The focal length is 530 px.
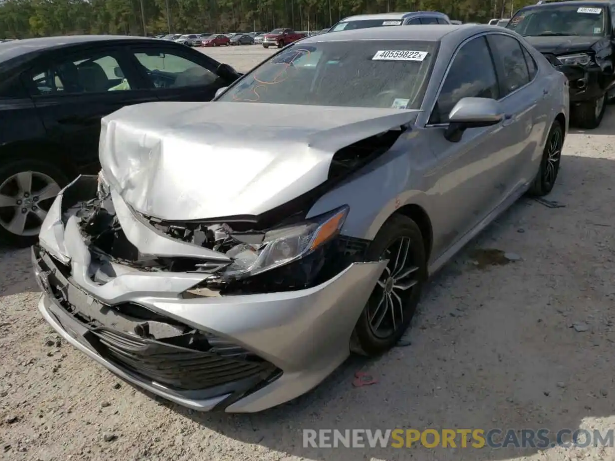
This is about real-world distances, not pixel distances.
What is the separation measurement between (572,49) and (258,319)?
7.44 metres

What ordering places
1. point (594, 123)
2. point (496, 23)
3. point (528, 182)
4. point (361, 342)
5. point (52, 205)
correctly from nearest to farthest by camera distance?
point (361, 342) < point (52, 205) < point (528, 182) < point (594, 123) < point (496, 23)

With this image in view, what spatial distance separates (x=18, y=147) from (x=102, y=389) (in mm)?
2570

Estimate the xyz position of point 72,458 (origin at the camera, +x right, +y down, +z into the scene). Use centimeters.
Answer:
(-104, 101, 235)

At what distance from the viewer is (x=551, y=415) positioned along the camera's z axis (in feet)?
8.06

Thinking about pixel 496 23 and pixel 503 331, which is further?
pixel 496 23

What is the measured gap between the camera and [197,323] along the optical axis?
213 cm

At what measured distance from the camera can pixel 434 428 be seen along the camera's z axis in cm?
241

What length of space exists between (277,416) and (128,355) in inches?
29.8

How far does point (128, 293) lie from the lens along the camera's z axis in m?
2.25

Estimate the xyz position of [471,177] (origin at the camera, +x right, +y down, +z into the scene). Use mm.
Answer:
(1079, -348, 3454)

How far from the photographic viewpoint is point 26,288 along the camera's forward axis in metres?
3.87

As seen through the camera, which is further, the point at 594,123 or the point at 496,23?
the point at 496,23

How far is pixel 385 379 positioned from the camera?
8.97ft

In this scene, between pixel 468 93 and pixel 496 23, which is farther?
pixel 496 23

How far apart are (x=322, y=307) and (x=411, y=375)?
32.5 inches

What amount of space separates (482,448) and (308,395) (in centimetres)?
85

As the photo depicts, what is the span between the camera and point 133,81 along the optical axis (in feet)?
17.1

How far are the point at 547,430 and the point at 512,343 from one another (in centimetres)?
67

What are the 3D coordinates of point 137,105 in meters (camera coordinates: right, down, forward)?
(-1.13, -0.84, 3.53)

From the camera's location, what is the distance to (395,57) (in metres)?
3.39

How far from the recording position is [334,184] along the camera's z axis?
8.11 ft

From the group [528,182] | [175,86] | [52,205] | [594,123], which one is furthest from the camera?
[594,123]
